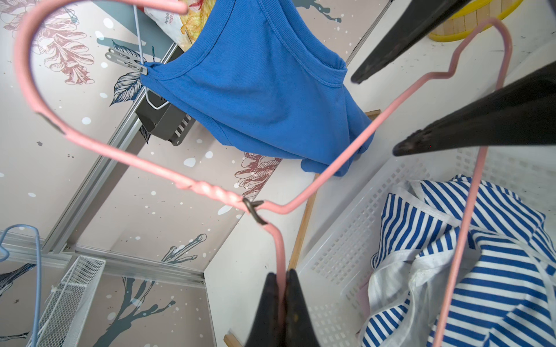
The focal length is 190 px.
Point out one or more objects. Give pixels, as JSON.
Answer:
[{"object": "pink hanger", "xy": [210, 189]}]

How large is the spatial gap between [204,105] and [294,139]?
185 millimetres

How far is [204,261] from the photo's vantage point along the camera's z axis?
0.747 meters

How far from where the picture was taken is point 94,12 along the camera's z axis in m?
0.410

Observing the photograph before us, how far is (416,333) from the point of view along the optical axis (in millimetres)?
198

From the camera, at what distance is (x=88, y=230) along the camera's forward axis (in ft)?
1.757

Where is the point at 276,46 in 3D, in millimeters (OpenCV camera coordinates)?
(0, -167, 284)

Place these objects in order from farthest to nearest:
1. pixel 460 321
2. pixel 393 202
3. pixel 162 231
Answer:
1. pixel 162 231
2. pixel 393 202
3. pixel 460 321

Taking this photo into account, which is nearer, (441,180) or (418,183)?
(418,183)

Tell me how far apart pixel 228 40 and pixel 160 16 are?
0.237m

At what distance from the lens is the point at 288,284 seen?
0.080m

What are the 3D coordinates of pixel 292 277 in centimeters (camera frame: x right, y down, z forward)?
(0.7, 4.4, 8.4)

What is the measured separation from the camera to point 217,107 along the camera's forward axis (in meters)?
0.357

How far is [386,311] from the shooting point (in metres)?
0.223

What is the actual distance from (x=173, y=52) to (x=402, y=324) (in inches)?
23.00

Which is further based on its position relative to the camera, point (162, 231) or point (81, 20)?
point (162, 231)

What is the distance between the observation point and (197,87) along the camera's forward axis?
0.340 metres

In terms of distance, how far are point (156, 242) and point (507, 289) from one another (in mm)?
767
